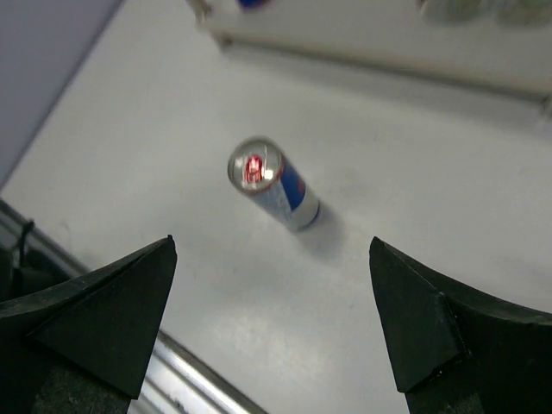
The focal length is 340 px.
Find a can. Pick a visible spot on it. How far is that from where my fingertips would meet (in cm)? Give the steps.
Where the fingertips would meet: pixel (270, 247), depth ~ 14.9 cm
Can: pixel (261, 172), depth ~ 29.9 cm
Forward = object depth - fingertip depth = 29.9 - 14.9 = 15.0 cm
Right of the fingertips ~ -1.3 cm
Down from the fingertips ~ -4.7 cm
Straight-line distance = sqrt(forward**2 + right**2 + down**2) = sqrt(15.0**2 + (-1.3)**2 + (-4.7)**2) = 15.8 cm
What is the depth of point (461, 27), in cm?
33.7
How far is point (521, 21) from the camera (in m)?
0.30
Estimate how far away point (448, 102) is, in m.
0.40
